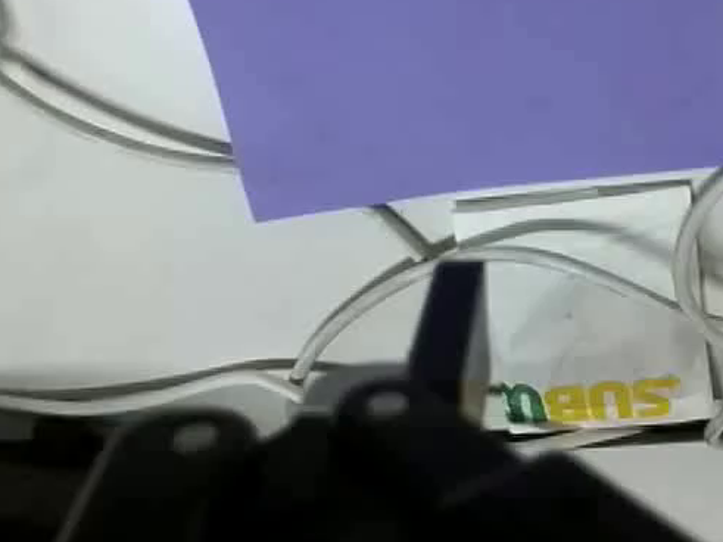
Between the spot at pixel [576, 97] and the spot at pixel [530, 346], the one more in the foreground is the spot at pixel [576, 97].
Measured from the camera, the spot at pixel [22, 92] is 22.6 inches away.
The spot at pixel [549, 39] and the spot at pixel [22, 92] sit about 10.4 inches from each other.
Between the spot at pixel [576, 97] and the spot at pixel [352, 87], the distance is 4.3 inches.
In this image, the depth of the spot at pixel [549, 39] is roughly 19.5 inches.
